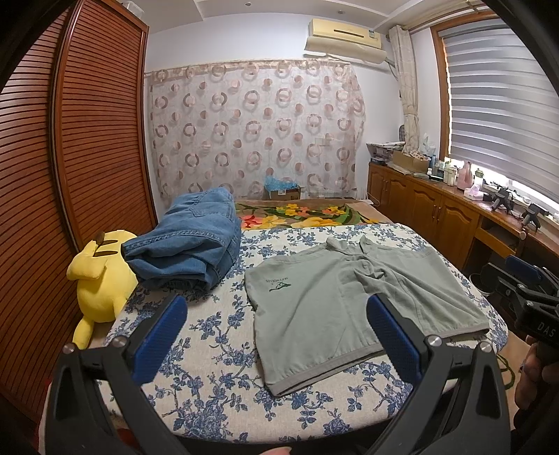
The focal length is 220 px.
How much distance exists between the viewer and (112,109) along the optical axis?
703mm

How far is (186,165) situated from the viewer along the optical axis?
6.702ft

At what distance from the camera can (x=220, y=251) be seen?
341mm

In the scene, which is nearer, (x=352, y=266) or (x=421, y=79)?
(x=352, y=266)

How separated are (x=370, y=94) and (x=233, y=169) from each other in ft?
5.776

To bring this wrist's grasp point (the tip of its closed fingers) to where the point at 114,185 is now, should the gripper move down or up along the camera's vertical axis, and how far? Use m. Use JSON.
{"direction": "up", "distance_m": 0.270}

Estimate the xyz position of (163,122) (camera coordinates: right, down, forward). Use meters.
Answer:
(-1.195, -1.152, 1.800)

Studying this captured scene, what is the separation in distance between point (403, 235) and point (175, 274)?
549mm

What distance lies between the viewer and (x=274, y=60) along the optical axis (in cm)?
165.8

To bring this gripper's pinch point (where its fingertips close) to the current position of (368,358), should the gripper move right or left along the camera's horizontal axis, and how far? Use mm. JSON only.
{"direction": "right", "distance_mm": 116}

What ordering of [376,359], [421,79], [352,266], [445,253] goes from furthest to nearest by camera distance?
1. [421,79]
2. [445,253]
3. [352,266]
4. [376,359]

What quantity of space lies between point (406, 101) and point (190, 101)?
7.306ft

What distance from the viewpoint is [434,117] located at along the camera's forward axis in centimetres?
144.1

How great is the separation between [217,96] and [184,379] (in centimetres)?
226.3

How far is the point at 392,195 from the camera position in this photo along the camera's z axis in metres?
1.870

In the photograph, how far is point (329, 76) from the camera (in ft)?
5.773

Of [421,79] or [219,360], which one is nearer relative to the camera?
[219,360]

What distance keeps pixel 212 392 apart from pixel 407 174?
1.983m

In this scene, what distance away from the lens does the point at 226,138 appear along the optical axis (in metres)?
1.982

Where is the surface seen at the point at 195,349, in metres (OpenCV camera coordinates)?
(-0.108, 0.155, 0.238)

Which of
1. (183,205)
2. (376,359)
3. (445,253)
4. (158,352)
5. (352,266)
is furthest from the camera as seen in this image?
(445,253)

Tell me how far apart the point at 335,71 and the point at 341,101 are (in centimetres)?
35.0

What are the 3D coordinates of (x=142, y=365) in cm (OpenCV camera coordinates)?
(-5.1, 5.0, 5.7)

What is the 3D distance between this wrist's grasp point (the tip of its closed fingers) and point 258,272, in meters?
0.254

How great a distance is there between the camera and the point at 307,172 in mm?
2212

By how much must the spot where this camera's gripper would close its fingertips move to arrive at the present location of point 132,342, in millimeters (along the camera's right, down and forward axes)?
(-57, 9, -69)

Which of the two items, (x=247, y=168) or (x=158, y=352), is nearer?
(x=158, y=352)
